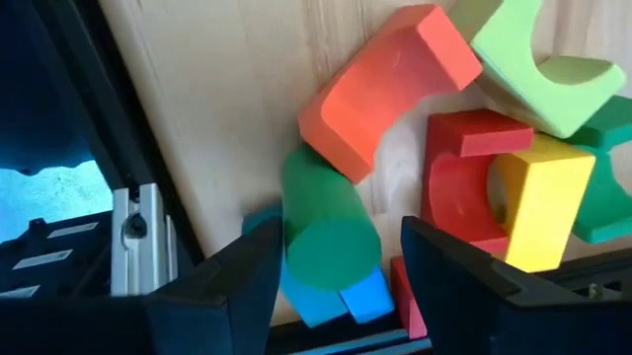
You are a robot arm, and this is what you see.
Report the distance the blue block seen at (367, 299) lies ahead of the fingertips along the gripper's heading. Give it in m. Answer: 0.038 m
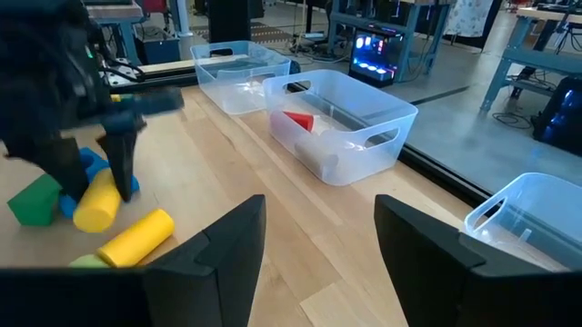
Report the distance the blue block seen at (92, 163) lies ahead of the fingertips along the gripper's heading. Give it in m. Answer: 0.228 m
